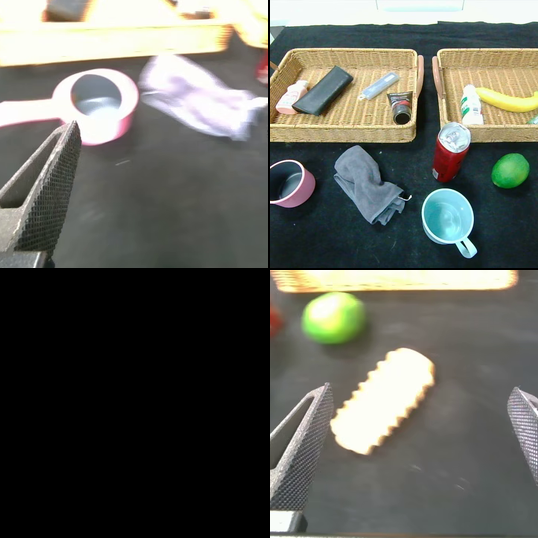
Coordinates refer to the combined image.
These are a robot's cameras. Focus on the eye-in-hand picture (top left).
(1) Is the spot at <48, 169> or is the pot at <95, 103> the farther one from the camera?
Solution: the pot at <95, 103>
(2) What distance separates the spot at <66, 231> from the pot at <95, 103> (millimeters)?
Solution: 182 mm
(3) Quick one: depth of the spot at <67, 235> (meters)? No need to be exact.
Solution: 0.27 m
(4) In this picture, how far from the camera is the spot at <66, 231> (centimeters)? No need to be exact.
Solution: 27 cm
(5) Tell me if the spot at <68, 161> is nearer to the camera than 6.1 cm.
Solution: no
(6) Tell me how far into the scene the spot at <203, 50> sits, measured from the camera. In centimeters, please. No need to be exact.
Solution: 46 cm
